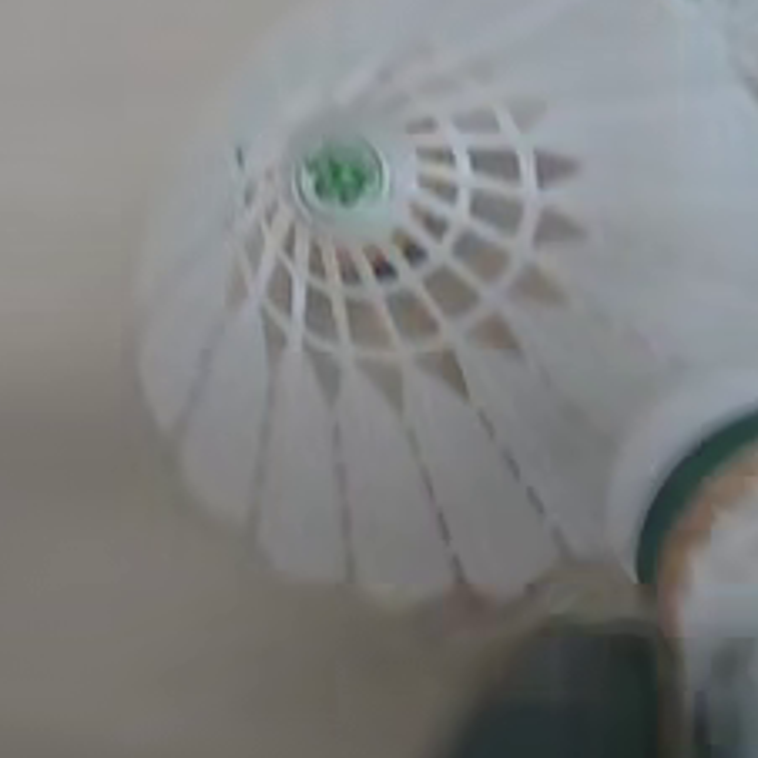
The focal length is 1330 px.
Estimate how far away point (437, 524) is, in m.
0.137
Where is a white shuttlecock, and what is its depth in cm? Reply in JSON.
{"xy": [477, 209], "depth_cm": 13.9}
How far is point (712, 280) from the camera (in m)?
0.140
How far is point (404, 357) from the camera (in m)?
0.140
